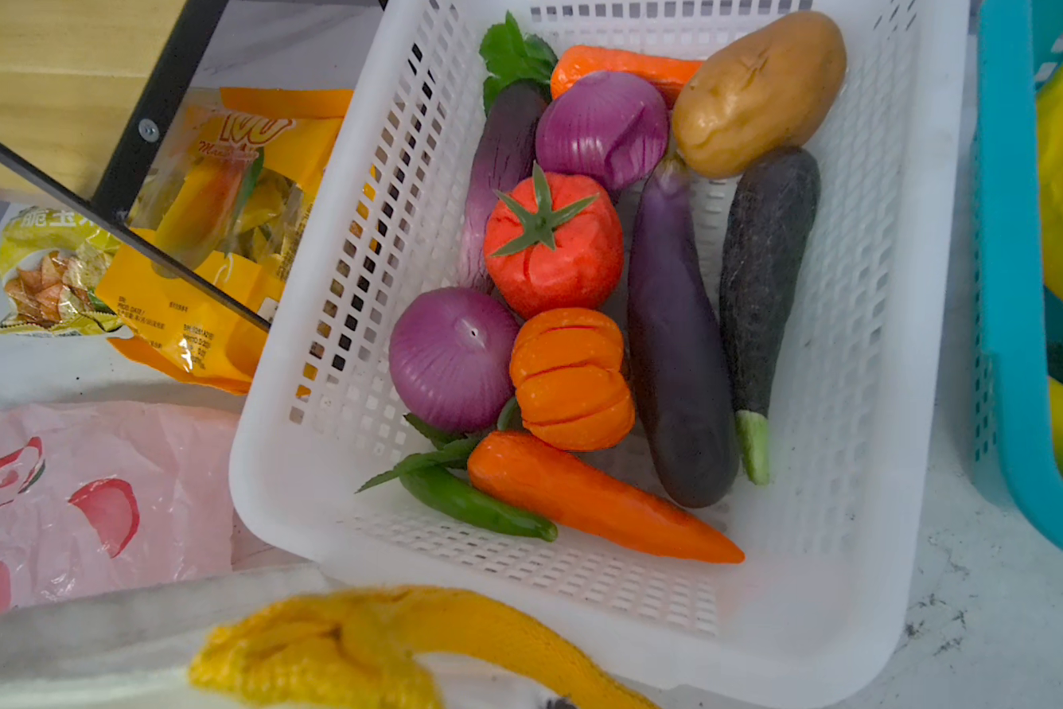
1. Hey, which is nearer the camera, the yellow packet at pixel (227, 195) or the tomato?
tomato
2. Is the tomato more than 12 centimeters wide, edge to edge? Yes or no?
No
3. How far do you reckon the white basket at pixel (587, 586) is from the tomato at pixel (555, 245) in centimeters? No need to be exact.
15
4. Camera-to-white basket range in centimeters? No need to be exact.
22
